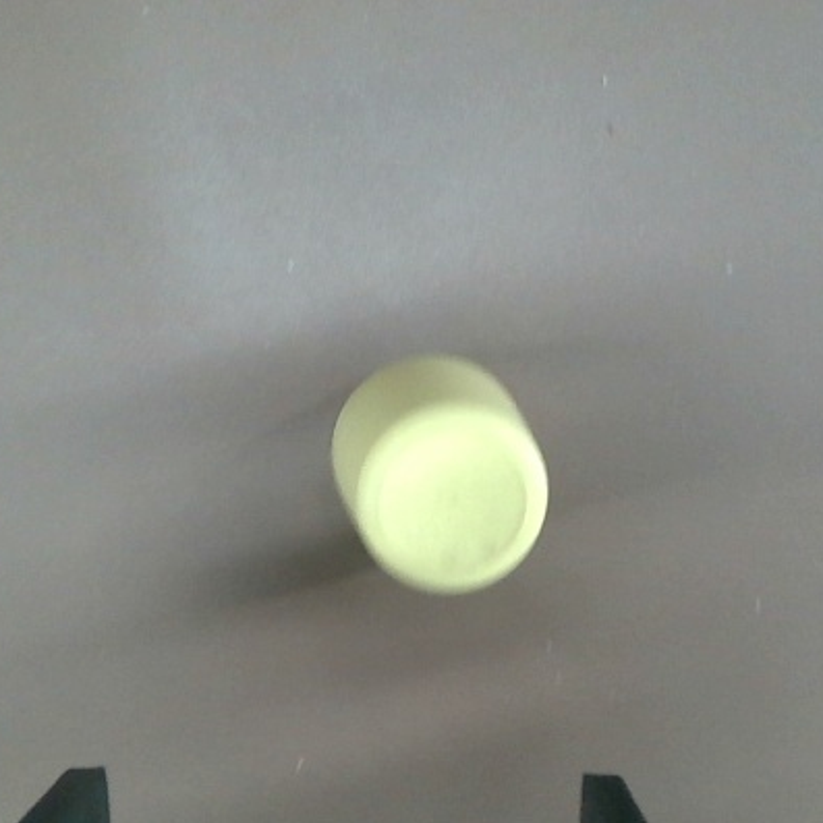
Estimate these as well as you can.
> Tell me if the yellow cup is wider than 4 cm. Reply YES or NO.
YES
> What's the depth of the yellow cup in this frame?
22.5 cm
